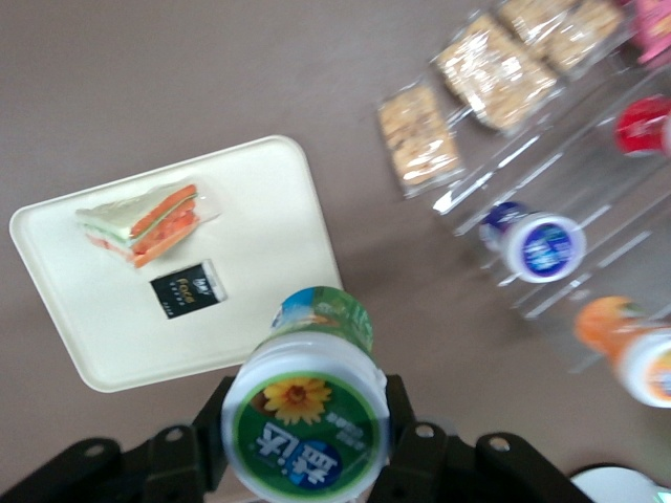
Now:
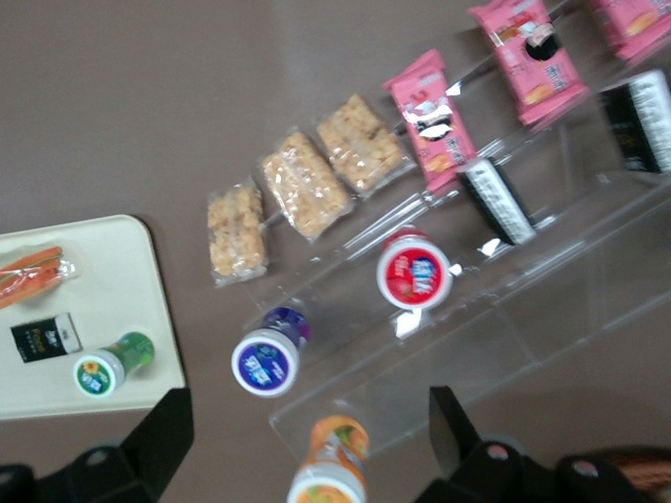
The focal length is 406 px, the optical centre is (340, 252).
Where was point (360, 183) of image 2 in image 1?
[570, 61]
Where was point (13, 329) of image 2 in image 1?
[153, 283]
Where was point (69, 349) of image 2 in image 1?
[220, 297]
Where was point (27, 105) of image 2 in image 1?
[142, 19]
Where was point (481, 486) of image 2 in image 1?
on the gripper
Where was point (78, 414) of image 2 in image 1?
[224, 369]
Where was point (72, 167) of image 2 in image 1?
[203, 88]
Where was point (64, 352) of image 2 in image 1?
[215, 301]
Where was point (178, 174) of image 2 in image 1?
[333, 83]
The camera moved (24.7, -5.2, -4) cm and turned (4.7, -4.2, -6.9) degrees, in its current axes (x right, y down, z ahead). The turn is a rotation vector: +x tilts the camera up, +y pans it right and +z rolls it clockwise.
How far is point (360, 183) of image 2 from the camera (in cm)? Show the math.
In image 1: (570, 61)
Lens distortion: small
With the camera's turn undone = (570, 61) rotated by (-4.7, 4.2, 6.9) degrees = (623, 123)
Shift in x = 623 - 360 = 263 px
Pixels from centre = 623 - 340 = 283 px
Depth = (focal length · move right - pixels from centre · move ahead) / shift = (406 · 24.7 - 283 · (-4)) / 263 = (10028.2 - (-1132)) / 263 = 11160.2 / 263 = 42.4 cm
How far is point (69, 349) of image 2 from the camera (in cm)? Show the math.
In image 1: (220, 297)
Lens distortion: small
With the camera's turn undone = (220, 297) rotated by (-4.7, 4.2, 6.9) degrees = (244, 317)
Shift in x = 244 - 69 = 175 px
Pixels from centre = 244 - 340 = -96 px
Depth = (focal length · move right - pixels from centre · move ahead) / shift = (406 · 24.7 - (-96) · (-4)) / 175 = (10028.2 - 384) / 175 = 9644.2 / 175 = 55.1 cm
